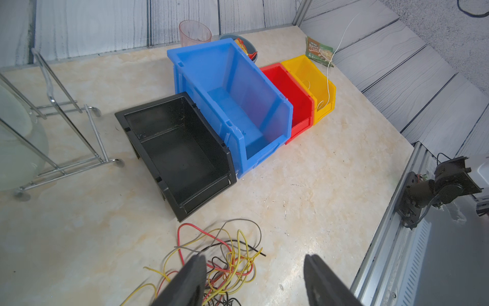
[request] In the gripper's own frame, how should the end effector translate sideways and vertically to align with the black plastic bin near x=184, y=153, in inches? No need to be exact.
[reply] 5 to the left, 2 down
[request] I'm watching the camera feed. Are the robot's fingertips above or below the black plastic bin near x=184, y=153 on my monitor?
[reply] below
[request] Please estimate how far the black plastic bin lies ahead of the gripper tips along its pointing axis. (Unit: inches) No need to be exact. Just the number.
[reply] 10
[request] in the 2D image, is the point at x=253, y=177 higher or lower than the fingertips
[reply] higher
